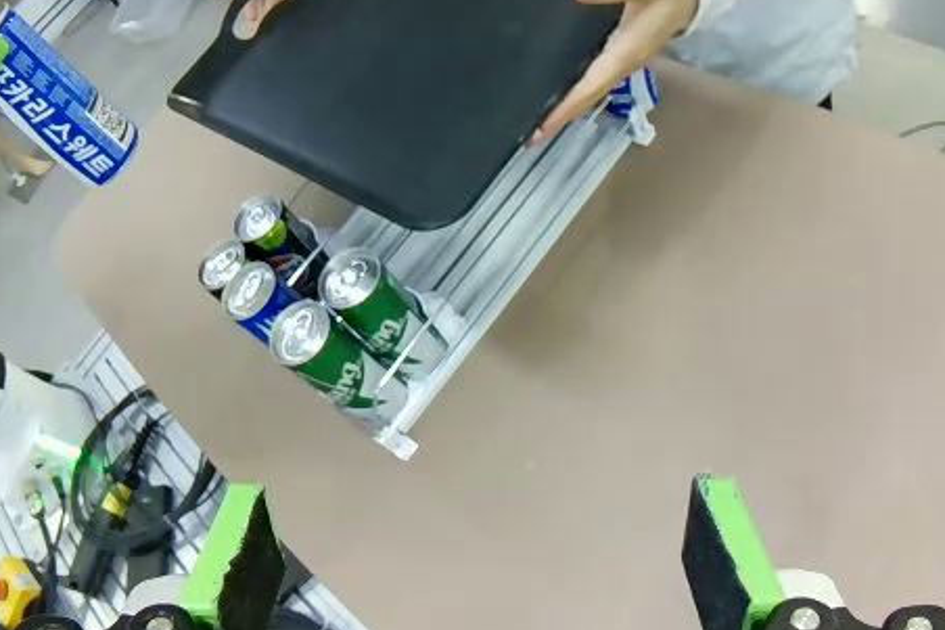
Bucketing x into two bins where bin 0 is the right half, which does the can seen at (314, 344) fall in, column 0 or column 1?
=> Column 1.
Of the two sideways gaps around the can seen at (314, 344), is the gap to the left border the larger one?
=> No.
